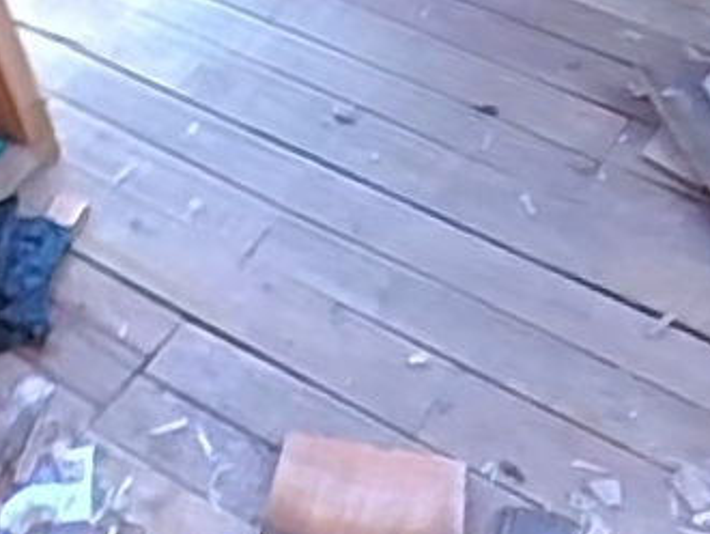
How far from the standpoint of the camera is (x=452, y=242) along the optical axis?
5.570ft

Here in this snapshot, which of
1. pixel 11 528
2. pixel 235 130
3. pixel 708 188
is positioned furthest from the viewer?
pixel 235 130

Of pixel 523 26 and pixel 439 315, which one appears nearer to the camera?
pixel 439 315

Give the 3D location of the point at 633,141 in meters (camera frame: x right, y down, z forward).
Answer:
(0.363, -0.164, 1.767)

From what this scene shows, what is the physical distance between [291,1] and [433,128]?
34.5 centimetres

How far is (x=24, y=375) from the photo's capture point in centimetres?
163.3

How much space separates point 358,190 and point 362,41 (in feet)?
0.945

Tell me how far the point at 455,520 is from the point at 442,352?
8.56 inches

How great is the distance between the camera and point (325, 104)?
1.893 m

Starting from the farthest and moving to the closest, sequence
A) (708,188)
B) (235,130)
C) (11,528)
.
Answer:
1. (235,130)
2. (708,188)
3. (11,528)

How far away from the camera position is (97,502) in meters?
1.543

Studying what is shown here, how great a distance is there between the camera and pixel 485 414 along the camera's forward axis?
1.552 meters

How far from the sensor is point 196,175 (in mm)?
1819

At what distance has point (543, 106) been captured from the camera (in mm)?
1830

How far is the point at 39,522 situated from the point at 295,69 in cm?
74.3

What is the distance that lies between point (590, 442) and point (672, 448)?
3.48 inches

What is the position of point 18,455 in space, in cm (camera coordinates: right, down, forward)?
(-38.5, 21.5, 157.8)

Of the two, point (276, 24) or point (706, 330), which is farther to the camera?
point (276, 24)

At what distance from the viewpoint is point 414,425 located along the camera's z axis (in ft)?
5.096

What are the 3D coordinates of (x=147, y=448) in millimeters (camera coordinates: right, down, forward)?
(-238, 207, 1577)

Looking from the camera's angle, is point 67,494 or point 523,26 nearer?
point 67,494

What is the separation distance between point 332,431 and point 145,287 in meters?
0.324

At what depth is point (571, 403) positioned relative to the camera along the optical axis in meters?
1.555
